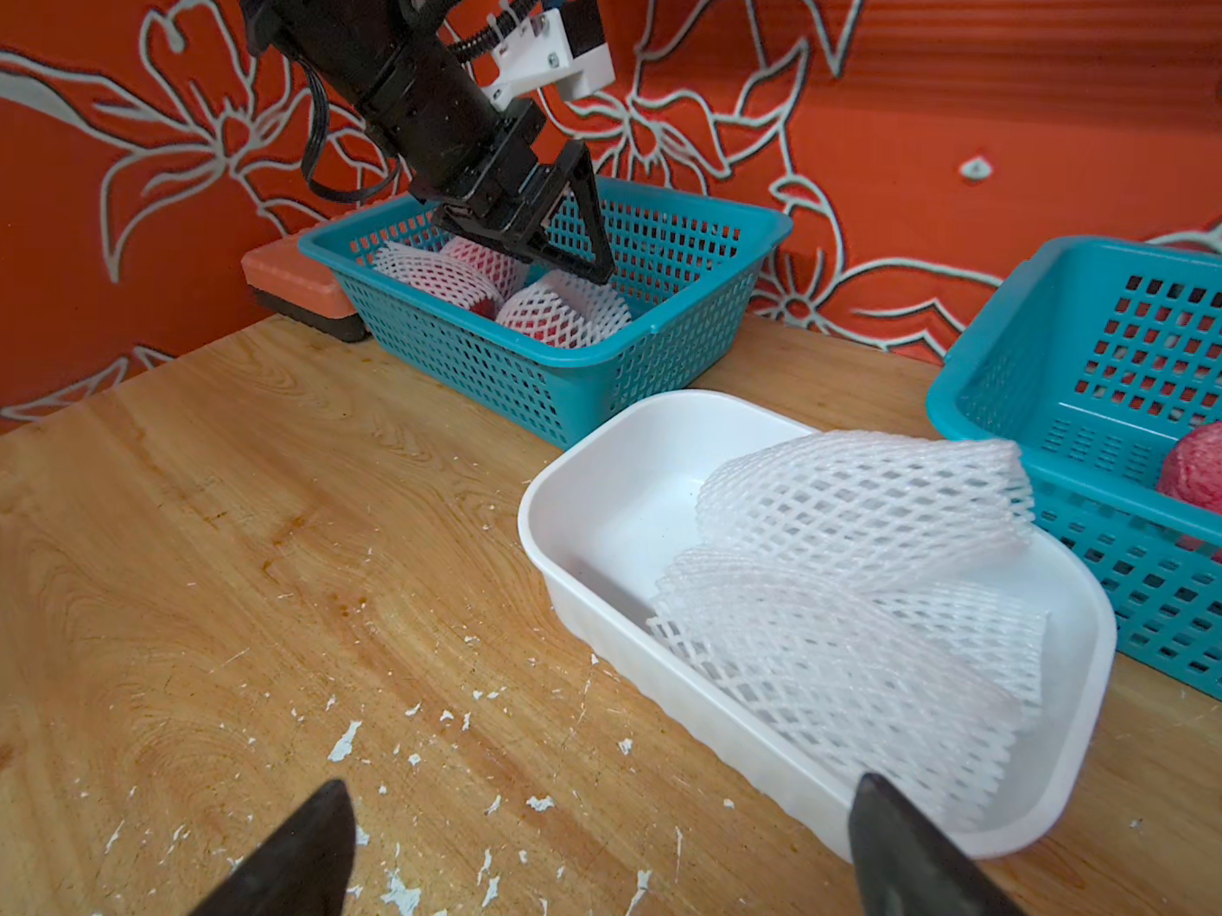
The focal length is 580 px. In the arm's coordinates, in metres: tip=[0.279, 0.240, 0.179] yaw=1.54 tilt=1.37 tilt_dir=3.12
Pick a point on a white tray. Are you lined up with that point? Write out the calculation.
White tray: pixel (608, 524)
Spot straight below the gripper: below the image
Error right in the image ≈ -0.009 m
Error up in the image ≈ 0.225 m
Image right, in the arm's axes = (cos(yaw), sin(yaw)) = (cos(1.54), sin(1.54)) = (0.031, 1.000)
Image up, in the arm's axes = (-sin(yaw), cos(yaw)) = (-1.000, 0.031)
Move = error right × image right + error up × image up = -0.009 × (0.031, 1.000) + 0.225 × (-1.000, 0.031) = (-0.225, -0.002) m
New position = tip + move = (0.279, 0.240) + (-0.225, -0.002) = (0.054, 0.238) m
Distance to move = √((-0.225)² + (-0.002)²) = 0.225 m
Lined up (within 0.02 m)? 0.225 ≥ 0.02, so no
